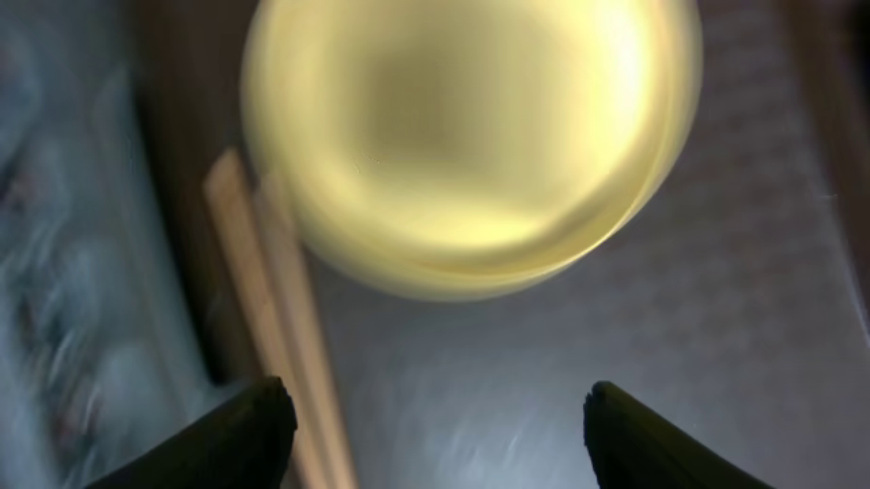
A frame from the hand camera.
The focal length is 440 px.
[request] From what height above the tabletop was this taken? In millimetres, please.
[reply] 210 mm
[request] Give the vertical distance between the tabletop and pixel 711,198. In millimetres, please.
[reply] 0 mm
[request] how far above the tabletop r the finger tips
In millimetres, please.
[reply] 116 mm
